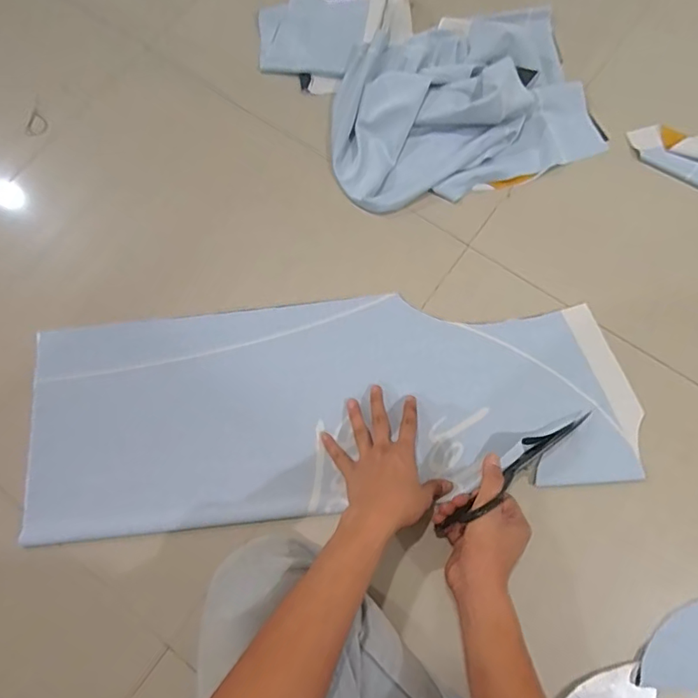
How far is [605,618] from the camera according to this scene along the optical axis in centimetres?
53.3

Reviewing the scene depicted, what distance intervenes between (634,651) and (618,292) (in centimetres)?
41.1

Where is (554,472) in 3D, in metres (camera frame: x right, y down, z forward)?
(0.236, 0.142, 0.577)

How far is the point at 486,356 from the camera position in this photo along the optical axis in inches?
24.39

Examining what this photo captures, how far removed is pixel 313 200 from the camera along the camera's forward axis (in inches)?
27.15

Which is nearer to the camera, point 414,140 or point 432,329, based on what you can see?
point 432,329

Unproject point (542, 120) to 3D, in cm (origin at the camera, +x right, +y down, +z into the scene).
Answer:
(28.1, -33.2, 73.2)

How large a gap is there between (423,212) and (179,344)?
0.38 metres

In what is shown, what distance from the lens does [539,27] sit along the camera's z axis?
784 mm

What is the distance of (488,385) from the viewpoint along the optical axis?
24.14 inches

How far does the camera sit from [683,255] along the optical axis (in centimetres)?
66.1

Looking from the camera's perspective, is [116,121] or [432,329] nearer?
[432,329]

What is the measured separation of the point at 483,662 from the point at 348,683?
0.12 m

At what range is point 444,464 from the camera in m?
0.59

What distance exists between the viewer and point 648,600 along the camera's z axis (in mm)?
535

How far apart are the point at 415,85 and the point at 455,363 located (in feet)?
1.38

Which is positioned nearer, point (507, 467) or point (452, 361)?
point (507, 467)

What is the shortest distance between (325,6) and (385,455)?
2.382ft

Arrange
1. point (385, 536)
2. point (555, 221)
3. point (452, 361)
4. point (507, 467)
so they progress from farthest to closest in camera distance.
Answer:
point (555, 221) → point (452, 361) → point (507, 467) → point (385, 536)

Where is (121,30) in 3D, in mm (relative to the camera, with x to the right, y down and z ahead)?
(-343, -481, 760)

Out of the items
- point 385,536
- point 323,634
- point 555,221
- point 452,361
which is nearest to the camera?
point 323,634

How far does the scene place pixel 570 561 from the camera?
0.56m

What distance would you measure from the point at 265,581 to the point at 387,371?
0.28 meters
